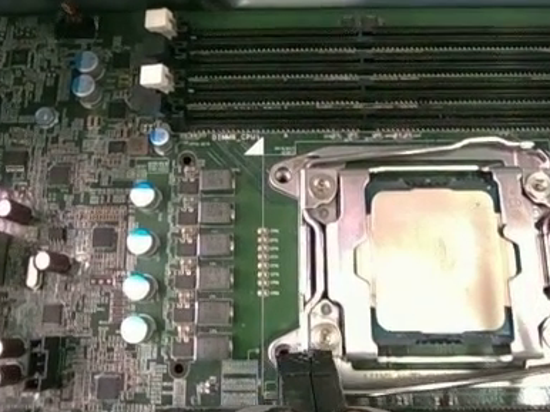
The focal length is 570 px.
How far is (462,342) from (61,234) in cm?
13.0

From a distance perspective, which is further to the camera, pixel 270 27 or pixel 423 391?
pixel 270 27

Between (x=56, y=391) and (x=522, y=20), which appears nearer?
(x=56, y=391)

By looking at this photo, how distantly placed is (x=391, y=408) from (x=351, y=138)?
0.09 m

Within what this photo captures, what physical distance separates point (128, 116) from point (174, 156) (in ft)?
0.07

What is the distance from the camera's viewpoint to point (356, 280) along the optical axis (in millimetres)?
174

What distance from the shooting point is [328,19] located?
0.649 ft

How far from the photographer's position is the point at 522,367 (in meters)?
0.17

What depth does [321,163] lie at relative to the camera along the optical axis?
184mm

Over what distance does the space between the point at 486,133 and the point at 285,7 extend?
8.3 cm

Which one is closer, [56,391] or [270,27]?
[56,391]

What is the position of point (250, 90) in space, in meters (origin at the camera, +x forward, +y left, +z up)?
(0.190, 0.008, 0.039)

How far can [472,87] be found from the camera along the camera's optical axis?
0.19 metres

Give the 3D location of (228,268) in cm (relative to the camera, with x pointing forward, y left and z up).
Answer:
(17.6, 1.4, -1.9)

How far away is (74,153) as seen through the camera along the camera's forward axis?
19.1 centimetres

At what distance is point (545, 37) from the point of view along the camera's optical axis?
0.19 m

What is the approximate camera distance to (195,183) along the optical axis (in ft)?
0.61

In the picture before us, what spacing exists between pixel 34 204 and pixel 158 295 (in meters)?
0.05

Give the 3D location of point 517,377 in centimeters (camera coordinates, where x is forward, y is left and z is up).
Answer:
(17.2, -7.2, -5.1)

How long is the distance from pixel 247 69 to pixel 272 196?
0.146ft

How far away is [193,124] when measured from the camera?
0.613ft
